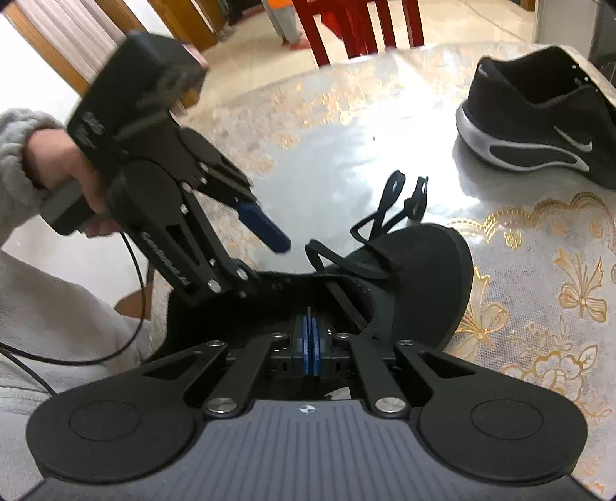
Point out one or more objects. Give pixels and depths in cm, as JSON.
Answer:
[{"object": "red chair", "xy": [357, 27], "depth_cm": 64.7}]

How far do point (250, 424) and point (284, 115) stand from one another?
0.402 m

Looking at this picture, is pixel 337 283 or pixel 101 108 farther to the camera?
pixel 337 283

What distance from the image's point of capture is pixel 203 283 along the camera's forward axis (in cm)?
13.8

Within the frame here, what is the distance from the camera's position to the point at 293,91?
0.396m

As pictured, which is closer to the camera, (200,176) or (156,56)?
(156,56)

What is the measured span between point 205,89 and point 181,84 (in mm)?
2591

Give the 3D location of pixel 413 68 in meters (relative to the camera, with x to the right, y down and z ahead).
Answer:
(0.154, -0.273, 0.342)

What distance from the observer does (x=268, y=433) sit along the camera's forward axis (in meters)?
0.047

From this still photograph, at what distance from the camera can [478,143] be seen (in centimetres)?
23.0

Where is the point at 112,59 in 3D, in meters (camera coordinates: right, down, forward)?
(-0.095, -0.092, 0.089)

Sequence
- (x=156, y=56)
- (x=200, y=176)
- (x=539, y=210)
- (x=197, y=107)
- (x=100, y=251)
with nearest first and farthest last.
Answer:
(x=156, y=56) → (x=200, y=176) → (x=539, y=210) → (x=100, y=251) → (x=197, y=107)

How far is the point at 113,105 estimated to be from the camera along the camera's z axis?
0.341 feet

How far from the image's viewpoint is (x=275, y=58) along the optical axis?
1.985 m

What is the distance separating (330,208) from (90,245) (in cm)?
124.0

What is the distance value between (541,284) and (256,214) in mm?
256

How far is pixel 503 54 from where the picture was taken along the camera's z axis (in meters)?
0.302

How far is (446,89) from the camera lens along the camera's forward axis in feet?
1.012
